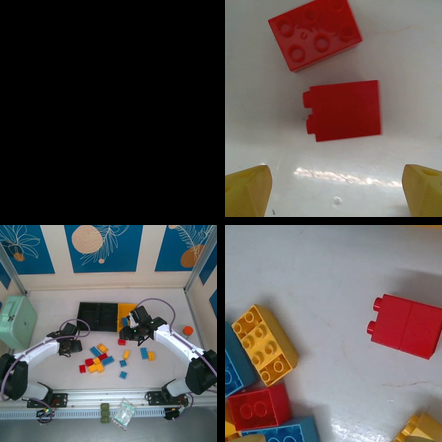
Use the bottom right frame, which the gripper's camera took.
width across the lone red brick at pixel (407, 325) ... 1.6 inches
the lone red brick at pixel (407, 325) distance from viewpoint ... 7.1 inches
